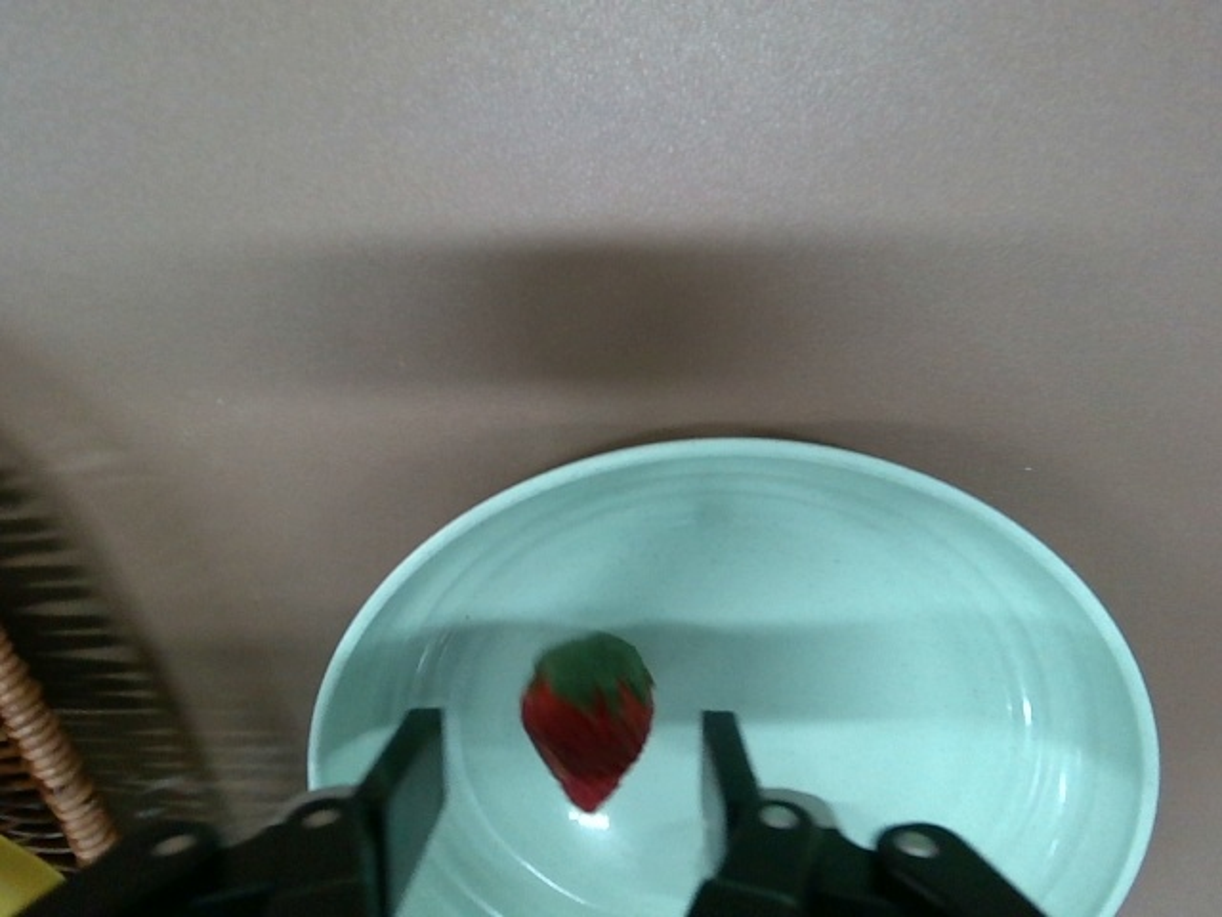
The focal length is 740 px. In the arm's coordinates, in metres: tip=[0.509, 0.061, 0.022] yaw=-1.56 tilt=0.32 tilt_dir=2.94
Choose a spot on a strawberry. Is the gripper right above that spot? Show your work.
Strawberry: at (587, 698)
Spot straight below the gripper: (577, 707)
Error right in the image: about 0.002 m
Error up in the image: about 0.001 m
Image right, in the arm's axes = (cos(yaw), sin(yaw)) = (cos(-1.56), sin(-1.56)) = (0.011, -1.000)
Image up, in the arm's axes = (-sin(yaw), cos(yaw)) = (1.000, 0.011)
Move = error right * image right + error up * image up = 0.002 * (0.011, -1.000) + 0.001 * (1.000, 0.011) = (0.001, -0.002) m
Goal = tip + move = (0.509, 0.061) + (0.001, -0.002) = (0.510, 0.059) m
Distance to move = sqrt(0.001^2 + (-0.002)^2) = 0.002 m
Lined up (within 0.02 m)? 0.002 < 0.02, so yes
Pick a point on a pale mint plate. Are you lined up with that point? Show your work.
Pale mint plate: at (913, 667)
Spot straight below the gripper: (577, 707)
Error right in the image: about 0.082 m
Error up in the image: about 0.003 m
Image right, in the arm's axes = (cos(yaw), sin(yaw)) = (cos(-1.56), sin(-1.56)) = (0.011, -1.000)
Image up, in the arm's axes = (-sin(yaw), cos(yaw)) = (1.000, 0.011)
Move = error right * image right + error up * image up = 0.082 * (0.011, -1.000) + 0.003 * (1.000, 0.011) = (0.004, -0.082) m
Goal = tip + move = (0.509, 0.061) + (0.004, -0.082) = (0.513, -0.021) m
Distance to move = sqrt(0.004^2 + (-0.082)^2) = 0.082 m
Lined up (within 0.02 m)? 0.082 >= 0.02, so no
